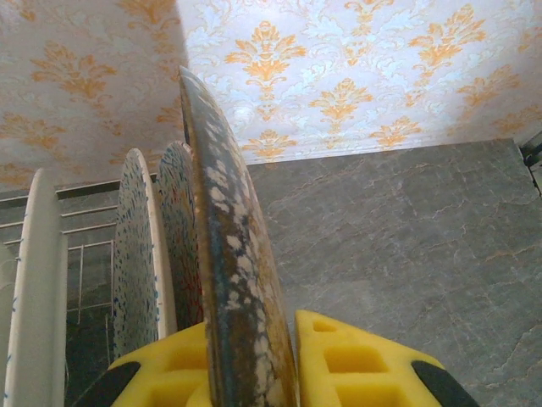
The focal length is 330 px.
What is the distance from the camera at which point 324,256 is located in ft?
1.154

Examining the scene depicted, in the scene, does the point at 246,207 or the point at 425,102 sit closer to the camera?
the point at 246,207

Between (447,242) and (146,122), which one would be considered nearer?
(146,122)

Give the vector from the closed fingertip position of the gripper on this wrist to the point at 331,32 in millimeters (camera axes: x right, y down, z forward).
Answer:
(41, -156, 144)

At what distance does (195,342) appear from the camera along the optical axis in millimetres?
72

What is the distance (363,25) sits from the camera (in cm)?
23.4

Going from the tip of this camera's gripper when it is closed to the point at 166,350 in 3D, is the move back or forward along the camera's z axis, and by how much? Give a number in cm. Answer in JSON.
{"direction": "back", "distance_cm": 2.5}

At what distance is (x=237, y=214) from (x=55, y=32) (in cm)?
22.3

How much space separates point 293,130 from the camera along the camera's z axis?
34.2 cm

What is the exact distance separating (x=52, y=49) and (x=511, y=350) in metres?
0.464

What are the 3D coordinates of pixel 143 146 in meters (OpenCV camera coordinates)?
(-0.133, -0.055, 0.336)

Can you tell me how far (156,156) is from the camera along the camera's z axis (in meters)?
0.356

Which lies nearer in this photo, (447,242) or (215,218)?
(215,218)

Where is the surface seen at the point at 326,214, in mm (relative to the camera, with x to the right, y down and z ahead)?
(58, 16, 369)

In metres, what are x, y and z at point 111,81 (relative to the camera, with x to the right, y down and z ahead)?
(-0.126, -0.092, 0.253)

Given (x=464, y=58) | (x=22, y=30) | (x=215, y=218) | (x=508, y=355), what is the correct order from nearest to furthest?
(x=215, y=218) < (x=22, y=30) < (x=464, y=58) < (x=508, y=355)

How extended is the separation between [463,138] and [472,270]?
157 millimetres

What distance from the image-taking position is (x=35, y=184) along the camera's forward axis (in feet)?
0.509

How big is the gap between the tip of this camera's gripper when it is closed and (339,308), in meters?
0.258

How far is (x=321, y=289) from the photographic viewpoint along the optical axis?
33.9 cm

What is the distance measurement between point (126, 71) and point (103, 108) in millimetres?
50

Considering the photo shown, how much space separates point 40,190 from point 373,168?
1.079 feet

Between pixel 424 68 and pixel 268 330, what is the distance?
0.951 ft

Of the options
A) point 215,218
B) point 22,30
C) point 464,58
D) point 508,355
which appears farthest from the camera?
point 508,355

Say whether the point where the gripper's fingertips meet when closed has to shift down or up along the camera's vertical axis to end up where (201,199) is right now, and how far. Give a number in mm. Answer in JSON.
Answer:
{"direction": "up", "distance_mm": 35}

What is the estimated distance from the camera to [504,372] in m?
0.311

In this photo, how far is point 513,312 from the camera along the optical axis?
1.085 feet
